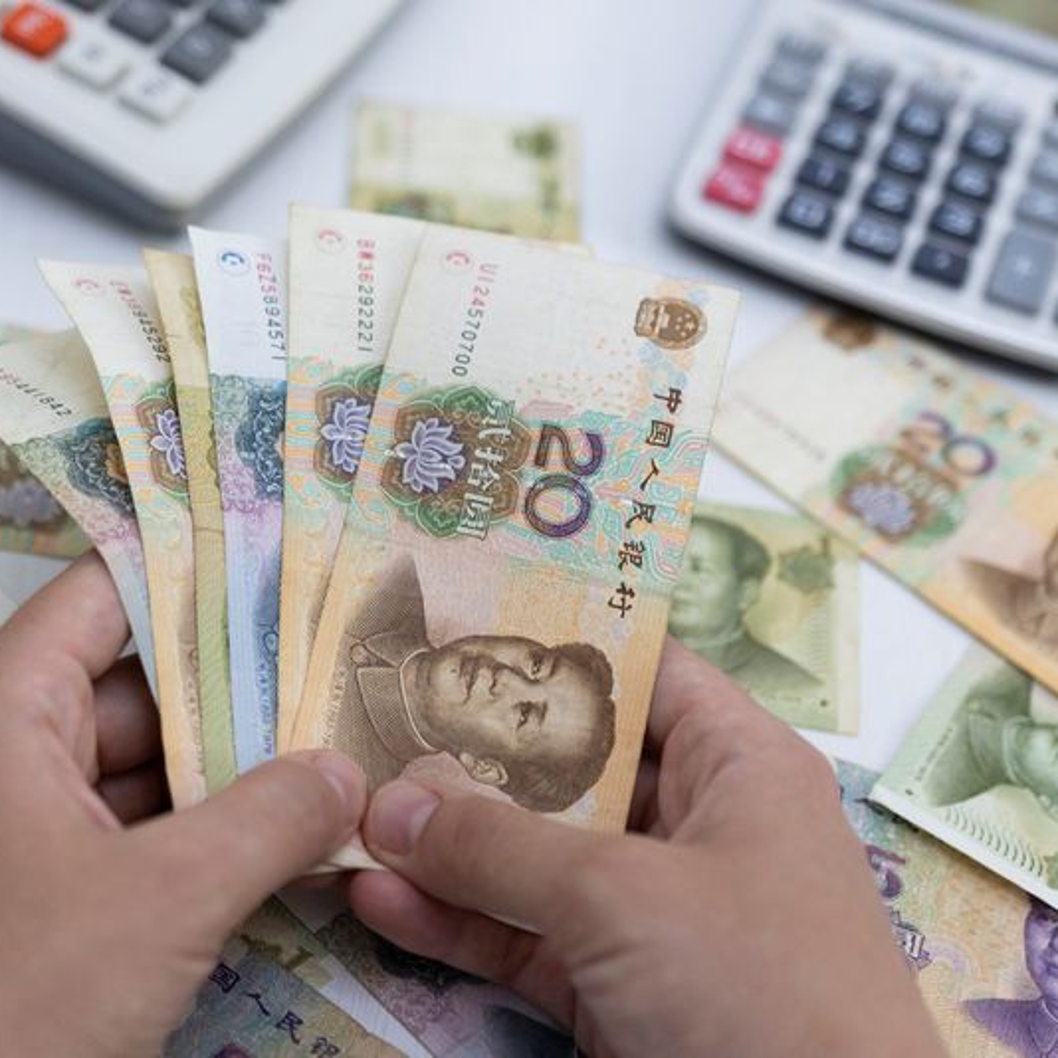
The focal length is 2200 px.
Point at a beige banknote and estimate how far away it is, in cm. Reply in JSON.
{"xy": [518, 526], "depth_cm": 48.4}
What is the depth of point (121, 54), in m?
0.571
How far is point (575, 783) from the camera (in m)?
0.460
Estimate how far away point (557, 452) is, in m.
0.489
